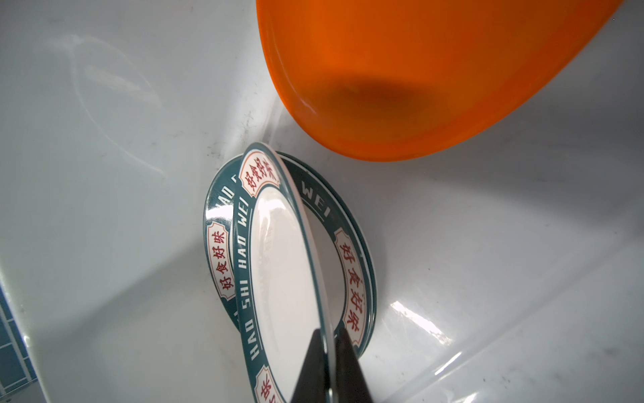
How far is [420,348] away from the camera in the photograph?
0.494 feet

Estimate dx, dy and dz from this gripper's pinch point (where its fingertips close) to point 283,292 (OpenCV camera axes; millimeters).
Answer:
(-31, 5, 72)

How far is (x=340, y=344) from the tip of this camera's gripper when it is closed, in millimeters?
14

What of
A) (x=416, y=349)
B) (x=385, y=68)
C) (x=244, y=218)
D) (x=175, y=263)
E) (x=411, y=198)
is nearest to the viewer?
(x=385, y=68)

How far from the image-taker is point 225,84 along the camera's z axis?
0.571ft

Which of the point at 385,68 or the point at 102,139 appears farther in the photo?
the point at 102,139

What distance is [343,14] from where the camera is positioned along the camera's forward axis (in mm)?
109

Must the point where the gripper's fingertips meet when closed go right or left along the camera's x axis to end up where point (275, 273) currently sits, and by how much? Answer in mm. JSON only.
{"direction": "left", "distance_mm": 38}

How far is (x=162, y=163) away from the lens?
176 mm

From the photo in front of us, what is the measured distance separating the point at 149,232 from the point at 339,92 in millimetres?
201

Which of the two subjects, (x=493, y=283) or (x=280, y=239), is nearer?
(x=493, y=283)

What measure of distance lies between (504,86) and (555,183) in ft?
0.175

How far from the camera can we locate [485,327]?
0.409 ft

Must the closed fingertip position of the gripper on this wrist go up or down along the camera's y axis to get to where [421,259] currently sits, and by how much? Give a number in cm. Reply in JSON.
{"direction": "up", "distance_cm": 2.3}

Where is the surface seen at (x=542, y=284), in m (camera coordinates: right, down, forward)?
(0.101, 0.032, 0.106)

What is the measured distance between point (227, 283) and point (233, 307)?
2.2cm

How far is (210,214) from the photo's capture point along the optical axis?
210 mm

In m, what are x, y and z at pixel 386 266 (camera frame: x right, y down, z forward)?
(0.040, 0.035, 0.152)

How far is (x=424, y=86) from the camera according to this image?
0.094 meters

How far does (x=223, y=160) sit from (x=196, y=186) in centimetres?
3.4

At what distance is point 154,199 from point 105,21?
113 millimetres

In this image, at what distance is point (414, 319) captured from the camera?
0.149 meters

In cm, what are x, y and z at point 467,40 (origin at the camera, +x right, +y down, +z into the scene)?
(5.2, -5.9, 8.3)

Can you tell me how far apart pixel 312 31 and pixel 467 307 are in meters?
0.164

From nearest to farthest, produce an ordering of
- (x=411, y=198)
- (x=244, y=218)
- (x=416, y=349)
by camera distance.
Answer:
(x=411, y=198) → (x=416, y=349) → (x=244, y=218)

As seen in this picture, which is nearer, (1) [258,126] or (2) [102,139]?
(2) [102,139]

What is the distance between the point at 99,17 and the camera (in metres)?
0.113
